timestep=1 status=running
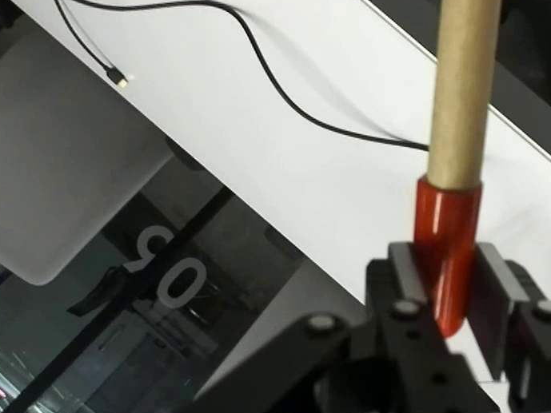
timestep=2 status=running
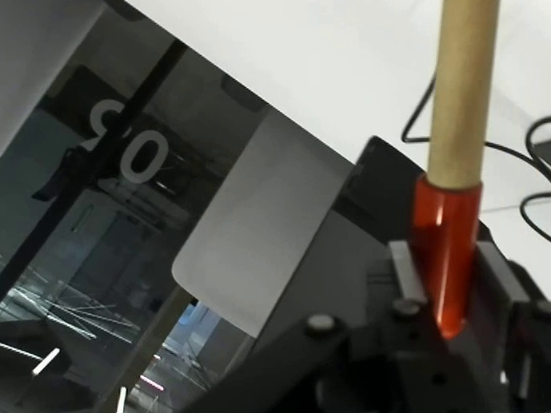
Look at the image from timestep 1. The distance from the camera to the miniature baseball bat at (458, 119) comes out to 15.0 cm.
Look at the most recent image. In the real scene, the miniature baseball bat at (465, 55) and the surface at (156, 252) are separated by 509.9 cm, point to point.
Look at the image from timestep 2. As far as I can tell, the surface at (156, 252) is 511.7 cm from the camera.
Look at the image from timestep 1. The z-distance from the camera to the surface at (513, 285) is 13.8 cm.
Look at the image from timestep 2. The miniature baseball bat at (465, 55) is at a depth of 14.6 cm.
